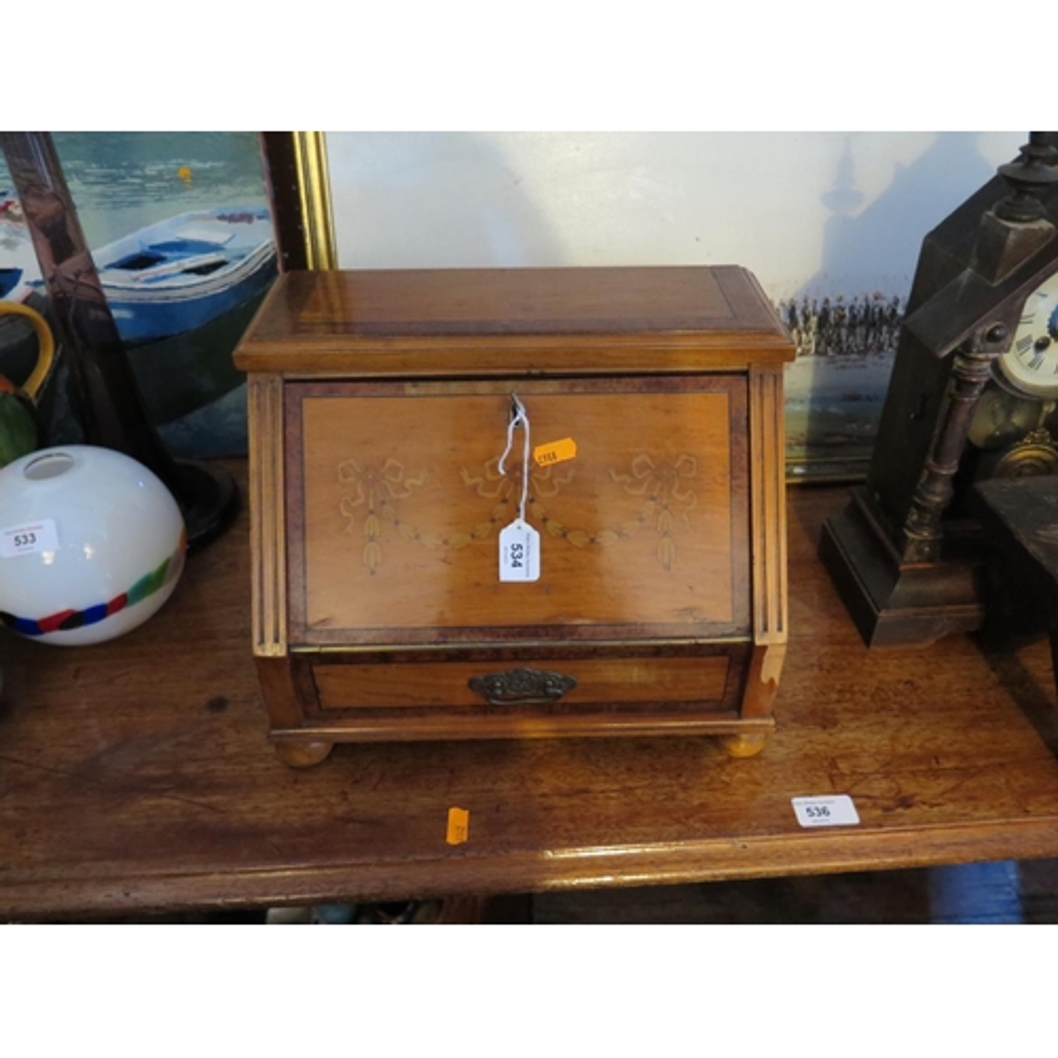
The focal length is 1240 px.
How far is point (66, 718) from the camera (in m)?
0.895
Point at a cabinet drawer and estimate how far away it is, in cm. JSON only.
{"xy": [525, 684], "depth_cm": 82.7}
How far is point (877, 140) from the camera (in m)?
1.006
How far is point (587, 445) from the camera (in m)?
0.806
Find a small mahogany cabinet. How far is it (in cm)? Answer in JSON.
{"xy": [451, 487], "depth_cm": 80.6}
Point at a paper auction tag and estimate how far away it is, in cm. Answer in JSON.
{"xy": [519, 553], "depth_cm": 80.7}
